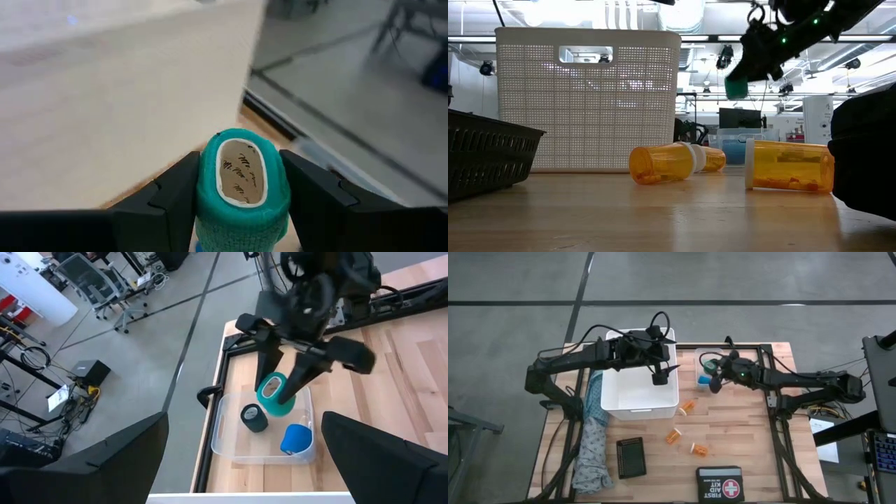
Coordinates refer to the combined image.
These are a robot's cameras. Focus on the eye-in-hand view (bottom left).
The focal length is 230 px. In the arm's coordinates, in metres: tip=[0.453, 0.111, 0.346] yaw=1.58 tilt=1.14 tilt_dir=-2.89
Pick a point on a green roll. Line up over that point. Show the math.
Green roll: pixel (273, 392)
Spot straight below the gripper: (310, 493)
Gap right in the picture ≈ -0.021 m
Gap up in the picture ≈ 0.132 m
Picture right, in the arm's axes = (cos(yaw), sin(yaw)) = (cos(1.58), sin(1.58)) = (-0.009, 1.000)
Picture up, in the arm's axes = (-sin(yaw), cos(yaw)) = (-1.000, -0.009)
Move = gap right × picture right + gap up × picture up = -0.021 × (-0.009, 1.000) + 0.132 × (-1.000, -0.009) = (-0.132, -0.022) m
New position = tip + move = (0.453, 0.111) + (-0.132, -0.022) = (0.321, 0.089) m
Length of the move = √((-0.132)² + (-0.022)²) = 0.134 m
Lined up to begin with (within 0.02 m)? 0.134 ≥ 0.02, so no
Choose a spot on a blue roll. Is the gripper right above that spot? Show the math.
Blue roll: pixel (296, 440)
Spot straight below the gripper: (310, 493)
Gap right in the picture ≈ -0.031 m
Gap up in the picture ≈ 0.136 m
Picture right, in the arm's axes = (cos(yaw), sin(yaw)) = (cos(1.58), sin(1.58)) = (-0.009, 1.000)
Picture up, in the arm's axes = (-sin(yaw), cos(yaw)) = (-1.000, -0.009)
Move = gap right × picture right + gap up × picture up = -0.031 × (-0.009, 1.000) + 0.136 × (-1.000, -0.009) = (-0.136, -0.032) m
New position = tip + move = (0.453, 0.111) + (-0.136, -0.032) = (0.317, 0.079) m
Length of the move = √((-0.136)² + (-0.032)²) = 0.140 m
Lined up (within 0.02 m)? 0.140 ≥ 0.02, so no
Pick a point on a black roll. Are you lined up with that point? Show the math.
Black roll: pixel (253, 417)
Spot straight below the gripper: (310, 493)
Gap right in the picture ≈ -0.102 m
Gap up in the picture ≈ 0.195 m
Picture right, in the arm's axes = (cos(yaw), sin(yaw)) = (cos(1.58), sin(1.58)) = (-0.009, 1.000)
Picture up, in the arm's axes = (-sin(yaw), cos(yaw)) = (-1.000, -0.009)
Move = gap right × picture right + gap up × picture up = -0.102 × (-0.009, 1.000) + 0.195 × (-1.000, -0.009) = (-0.194, -0.104) m
New position = tip + move = (0.453, 0.111) + (-0.194, -0.104) = (0.259, 0.007) m
Length of the move = √((-0.194)² + (-0.104)²) = 0.220 m
Lined up (within 0.02 m)? 0.220 ≥ 0.02, so no
